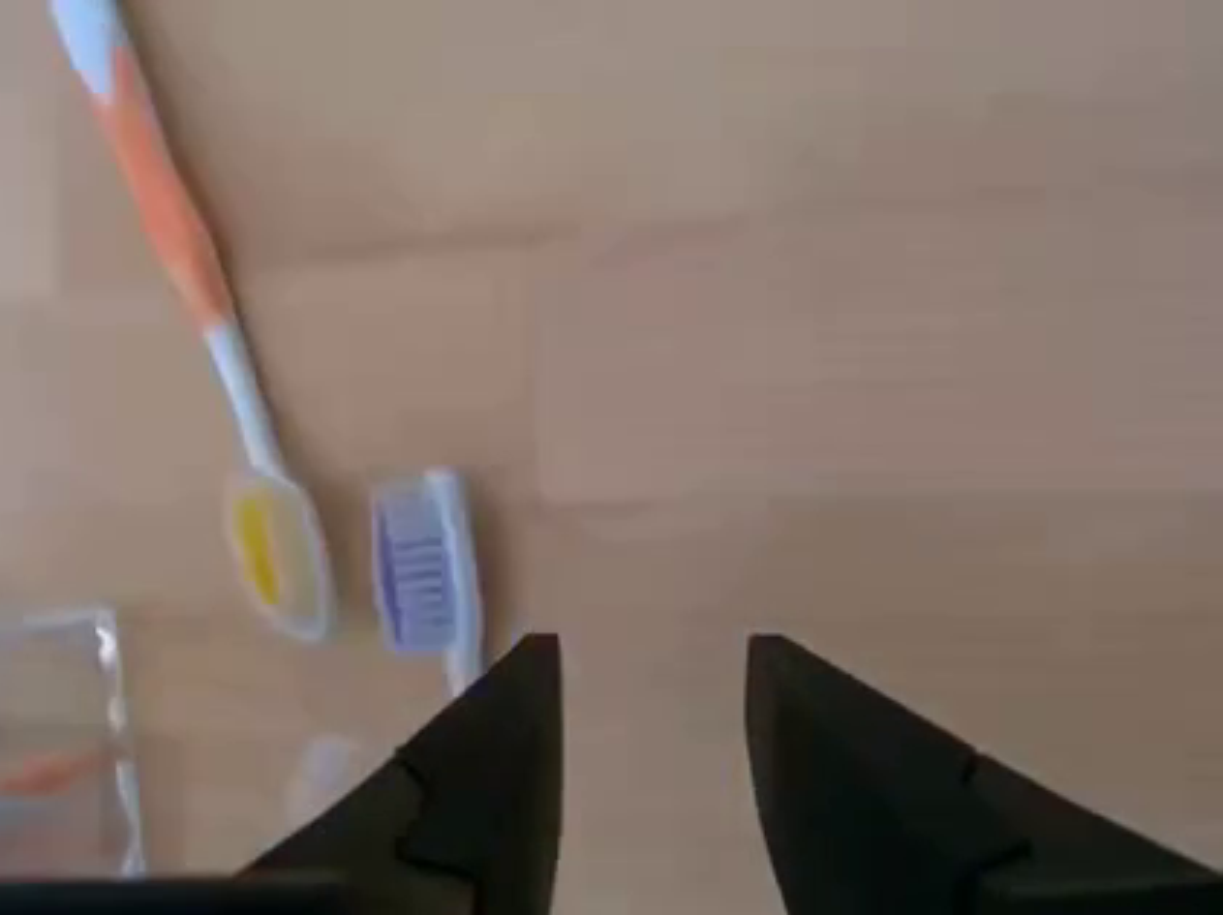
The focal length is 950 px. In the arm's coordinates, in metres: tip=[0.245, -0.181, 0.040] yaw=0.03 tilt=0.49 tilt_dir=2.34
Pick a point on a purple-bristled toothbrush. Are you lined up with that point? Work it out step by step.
Purple-bristled toothbrush: pixel (425, 559)
Going straight down, the gripper lands at: (745, 624)
Error right in the image ~ -0.058 m
Error up in the image ~ 0.010 m
Image right, in the arm's axes = (cos(yaw), sin(yaw)) = (cos(0.03), sin(0.03)) = (1.000, 0.030)
Image up, in the arm's axes = (-sin(yaw), cos(yaw)) = (-0.030, 1.000)
Move = error right * image right + error up * image up = -0.058 * (1.000, 0.030) + 0.010 * (-0.030, 1.000) = (-0.058, 0.008) m
New position = tip + move = (0.245, -0.181) + (-0.058, 0.008) = (0.187, -0.173) m
Distance to move = sqrt((-0.058)**2 + 0.008**2) = 0.059 m
Lined up (within 0.02 m)? 0.059 >= 0.02, so no
